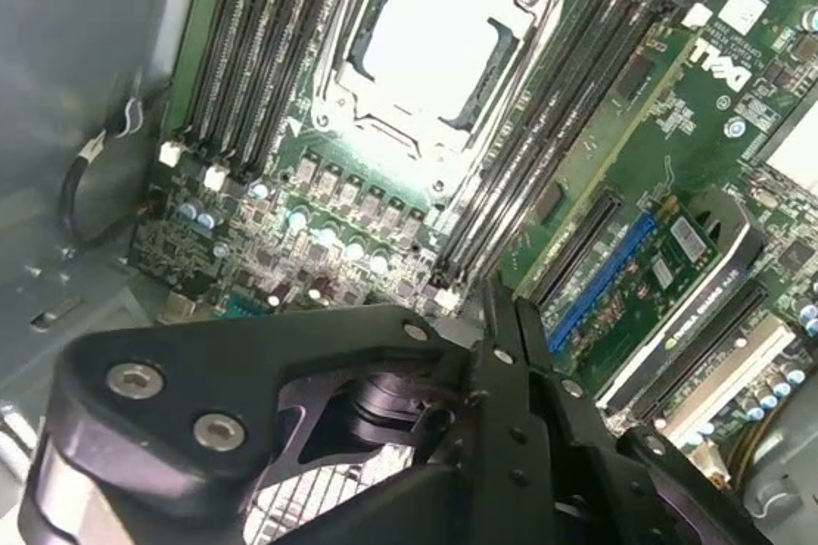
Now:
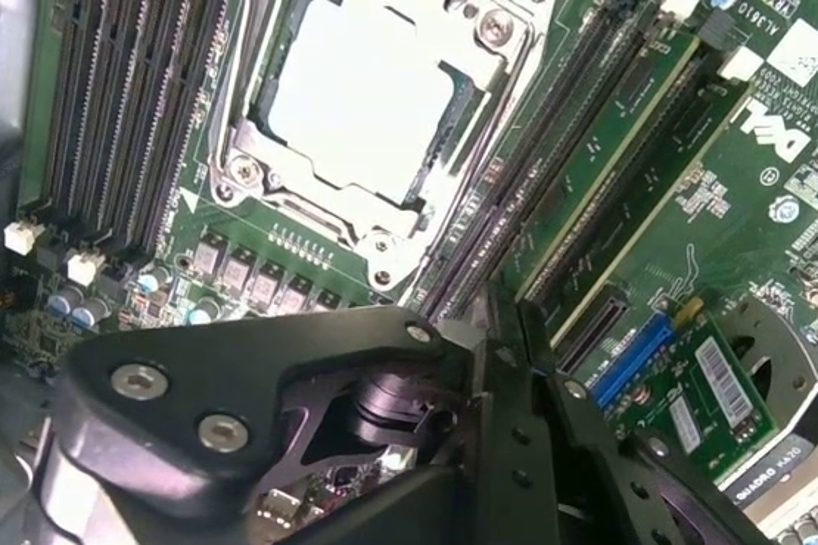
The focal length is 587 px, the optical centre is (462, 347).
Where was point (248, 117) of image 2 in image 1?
[347, 60]
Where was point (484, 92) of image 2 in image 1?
[519, 40]
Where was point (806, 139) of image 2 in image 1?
[748, 74]
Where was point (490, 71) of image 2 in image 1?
[524, 25]
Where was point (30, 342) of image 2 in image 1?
[155, 247]
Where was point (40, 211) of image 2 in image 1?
[185, 133]
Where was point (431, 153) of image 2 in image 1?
[479, 87]
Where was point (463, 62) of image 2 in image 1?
[505, 18]
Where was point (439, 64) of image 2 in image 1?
[488, 19]
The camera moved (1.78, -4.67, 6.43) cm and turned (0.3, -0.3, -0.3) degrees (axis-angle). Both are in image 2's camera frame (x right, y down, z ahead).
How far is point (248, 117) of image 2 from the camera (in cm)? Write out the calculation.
Match in image 1: (347, 60)
Lens distortion: small
With the camera's turn undone = (347, 60) rotated by (-0.3, 0.3, 0.3) degrees = (352, 63)
Shift in x = 352 − 248 = 104 px
Pixels from centre = 352 − 462 = -110 px
Depth = (focal length × move right − pixels from centre × move ahead) / shift = (587 × 1.78 − (-110) × 6.43) / 104 = (1044.86 − (-707.3)) / 104 = 1752.16 / 104 = 16.8 cm
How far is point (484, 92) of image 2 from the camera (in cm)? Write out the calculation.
Match in image 1: (519, 40)
Lens distortion: small
With the camera's turn undone = (519, 40) rotated by (-0.3, 0.3, 0.3) degrees = (524, 44)
Shift in y = 44 − 92 = -48 px
Pixels from centre = 44 − 347 = -303 px
Depth = (focal length × move down − pixels from centre × move ahead) / shift = (587 × (-4.67) − (-303) × 6.43) / (-48) = (-2741.29 − (-1948.29)) / (-48) = -793 / (-48) = 16.5 cm
